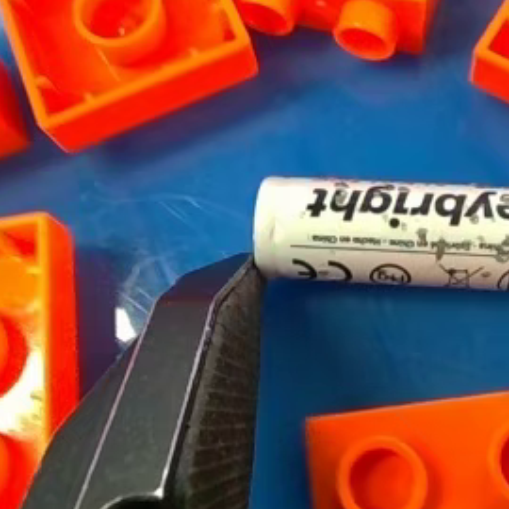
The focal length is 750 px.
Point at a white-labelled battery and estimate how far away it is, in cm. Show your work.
Location: (443, 236)
Opposite edges: (441, 285), (446, 185)
Span in the image = √((446 - 441)² + (285 - 185)²) = 100 px
Actual span ≈ 1.4 cm
Depth = focal length × actual span / span in the image = 750 × 1.4 / 100 = 10.5 cm
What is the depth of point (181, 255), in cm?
11.0
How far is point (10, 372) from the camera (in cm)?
9.7
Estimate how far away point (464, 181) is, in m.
0.112
